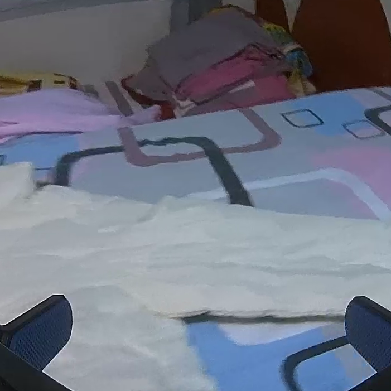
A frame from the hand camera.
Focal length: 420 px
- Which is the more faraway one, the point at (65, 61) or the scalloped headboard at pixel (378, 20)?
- That would be the point at (65, 61).
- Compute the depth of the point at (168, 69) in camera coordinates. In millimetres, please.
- 1589 millimetres, roughly.
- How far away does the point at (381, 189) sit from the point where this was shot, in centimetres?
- The depth is 53.1 centimetres.
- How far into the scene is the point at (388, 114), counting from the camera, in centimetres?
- Its depth is about 74.6 centimetres.
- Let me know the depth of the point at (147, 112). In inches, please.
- About 42.0 inches from the camera.
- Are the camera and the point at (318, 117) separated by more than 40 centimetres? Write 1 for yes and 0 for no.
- 1
